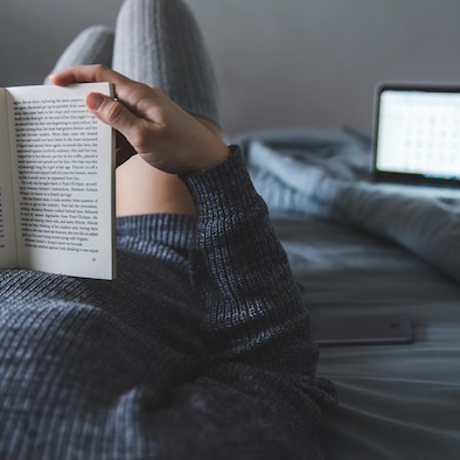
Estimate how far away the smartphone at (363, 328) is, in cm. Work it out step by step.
Opposite edges: (312, 332), (414, 328)
Actual span parallel to the image plane ≈ 13.3 cm
Apparent span = √((414 − 312)² + (332 − 328)²) = 102 px
Focal length ≈ 660 px
Depth = focal length × actual span / apparent span = 660 × 13.3 / 102 = 86.1 cm
